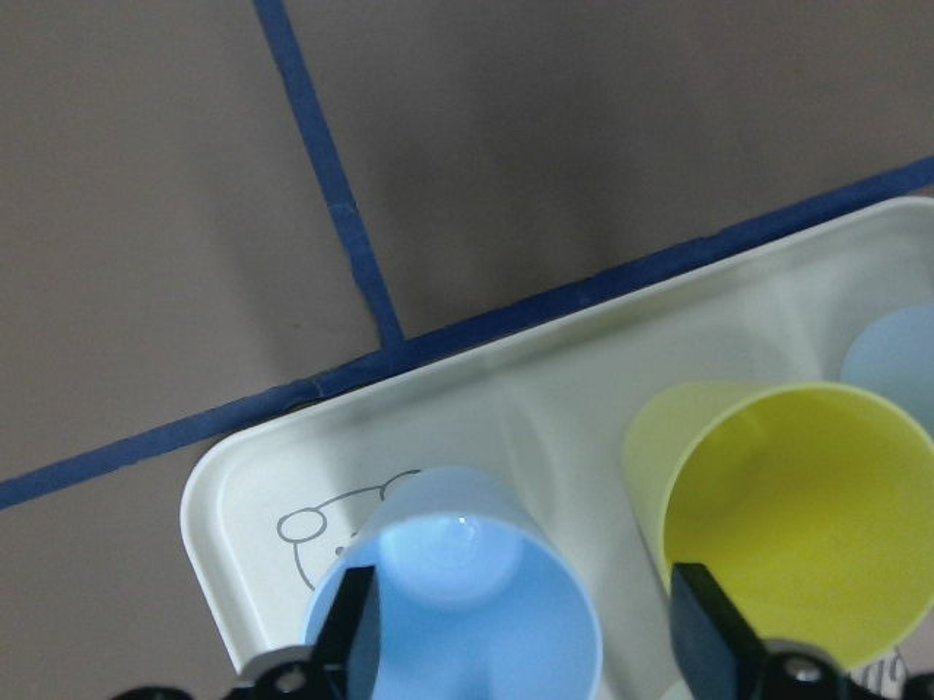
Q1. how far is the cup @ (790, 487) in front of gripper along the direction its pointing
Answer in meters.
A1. 0.066

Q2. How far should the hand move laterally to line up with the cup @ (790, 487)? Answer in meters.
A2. right: 0.093

